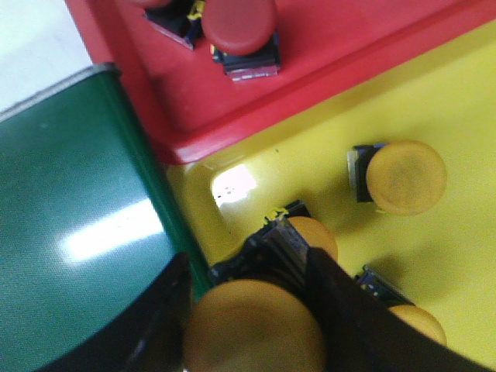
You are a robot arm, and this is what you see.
estimated width of the yellow button seen at <407, 177> - 3.7 cm
nearer the camera, the yellow button seen at <407, 177> or the red tray seen at <338, 43> - The yellow button
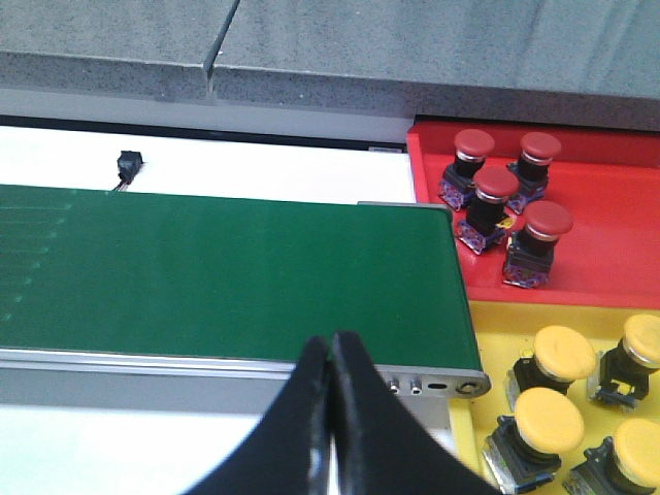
estimated width of the red button seen at <475, 143> - 3.5 cm
nearer the camera, the yellow button seen at <551, 423> or the yellow tray seen at <505, 325> - The yellow button
